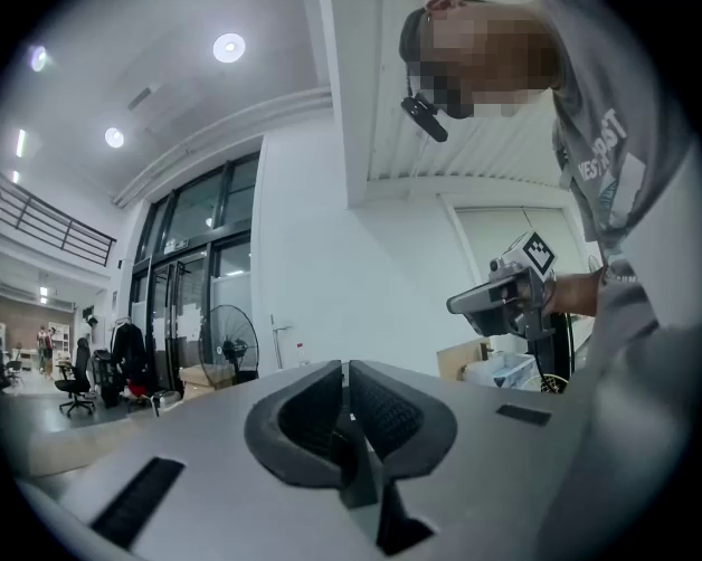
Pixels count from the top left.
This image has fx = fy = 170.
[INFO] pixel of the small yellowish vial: small yellowish vial not visible
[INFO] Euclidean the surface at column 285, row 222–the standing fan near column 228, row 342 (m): 1.3
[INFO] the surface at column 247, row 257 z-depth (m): 2.1
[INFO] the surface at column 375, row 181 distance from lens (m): 1.8
